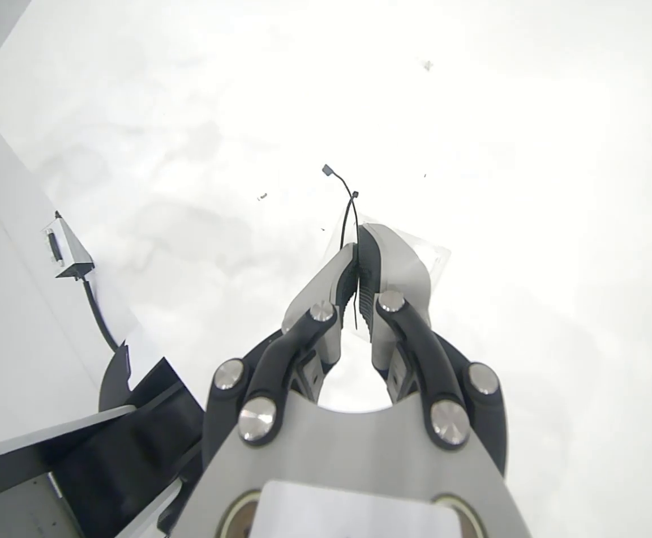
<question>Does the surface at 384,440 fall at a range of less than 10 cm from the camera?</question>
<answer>Yes.</answer>
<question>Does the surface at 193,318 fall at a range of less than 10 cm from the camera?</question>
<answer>No.</answer>
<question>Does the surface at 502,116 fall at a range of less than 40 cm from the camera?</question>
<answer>Yes.</answer>
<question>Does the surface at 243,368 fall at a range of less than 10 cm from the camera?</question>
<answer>Yes.</answer>
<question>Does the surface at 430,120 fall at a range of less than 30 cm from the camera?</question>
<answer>Yes.</answer>
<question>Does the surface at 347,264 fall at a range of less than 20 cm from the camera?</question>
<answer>Yes.</answer>
